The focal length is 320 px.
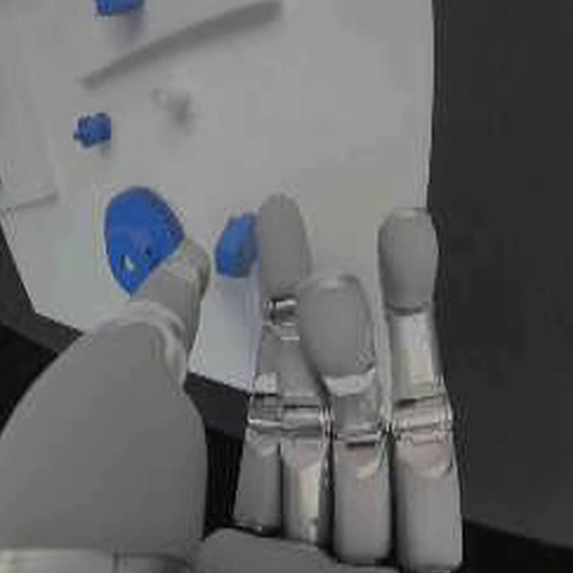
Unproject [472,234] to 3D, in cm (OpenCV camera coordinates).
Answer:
(7.6, -1.9, 12.1)

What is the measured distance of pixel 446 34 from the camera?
9.7cm

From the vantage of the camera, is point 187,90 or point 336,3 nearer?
point 336,3

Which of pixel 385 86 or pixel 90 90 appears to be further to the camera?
pixel 90 90

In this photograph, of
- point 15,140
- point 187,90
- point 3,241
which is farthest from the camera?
point 3,241

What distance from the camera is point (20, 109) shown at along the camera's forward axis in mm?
159

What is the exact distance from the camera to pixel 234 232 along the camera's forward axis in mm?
134

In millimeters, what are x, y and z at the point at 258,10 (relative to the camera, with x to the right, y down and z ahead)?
(-7, -86, 109)

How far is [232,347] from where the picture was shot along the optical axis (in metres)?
0.188

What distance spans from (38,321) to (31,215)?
16.2cm

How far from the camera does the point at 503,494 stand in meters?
0.156

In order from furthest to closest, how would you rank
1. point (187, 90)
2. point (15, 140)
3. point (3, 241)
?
point (3, 241) > point (15, 140) > point (187, 90)

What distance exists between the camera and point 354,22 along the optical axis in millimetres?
101

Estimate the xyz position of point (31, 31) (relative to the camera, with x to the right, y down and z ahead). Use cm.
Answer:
(-15.3, -14.2, 14.2)

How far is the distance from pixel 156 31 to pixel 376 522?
6.50 inches

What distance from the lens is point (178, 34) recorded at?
0.116 meters

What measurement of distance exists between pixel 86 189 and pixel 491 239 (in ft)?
0.744

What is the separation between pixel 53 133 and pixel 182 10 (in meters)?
0.130

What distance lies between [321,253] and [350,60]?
0.065m

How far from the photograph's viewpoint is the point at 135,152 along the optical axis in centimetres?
15.6

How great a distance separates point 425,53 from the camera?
9.8 centimetres

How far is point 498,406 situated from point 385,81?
13.1 cm

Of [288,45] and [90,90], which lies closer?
[288,45]
